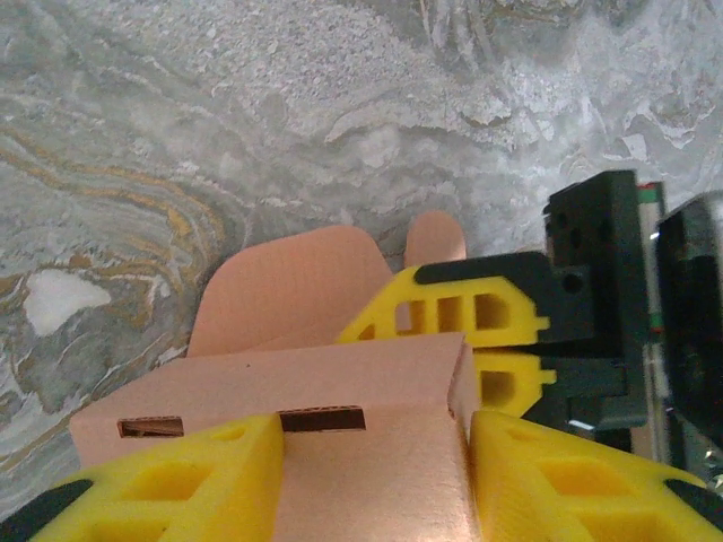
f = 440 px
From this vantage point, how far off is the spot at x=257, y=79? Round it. The photo places the spot at x=257, y=79 at a depth of 16 cm.
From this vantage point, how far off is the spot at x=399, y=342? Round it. The photo places the spot at x=399, y=342 at a depth of 12 cm.
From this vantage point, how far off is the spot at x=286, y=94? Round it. The photo places the spot at x=286, y=94 at a depth of 17 cm.
